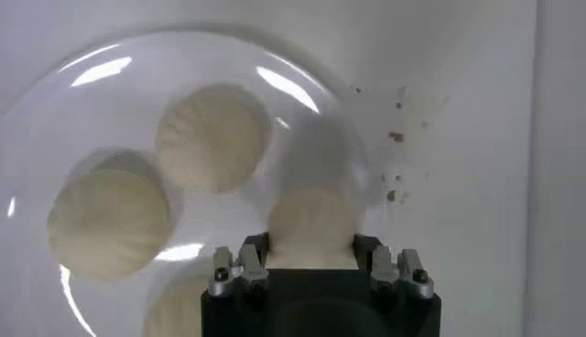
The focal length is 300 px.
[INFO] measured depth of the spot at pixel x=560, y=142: 280 mm.
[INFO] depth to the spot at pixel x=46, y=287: 247 mm.
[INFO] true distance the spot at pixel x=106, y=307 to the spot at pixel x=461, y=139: 353 mm.
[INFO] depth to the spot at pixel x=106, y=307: 256 mm.
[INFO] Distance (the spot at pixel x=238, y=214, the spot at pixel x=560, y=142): 310 mm.
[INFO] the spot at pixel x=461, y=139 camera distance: 284 mm.
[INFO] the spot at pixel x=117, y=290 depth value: 256 mm.
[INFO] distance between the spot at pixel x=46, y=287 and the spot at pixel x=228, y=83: 227 mm.
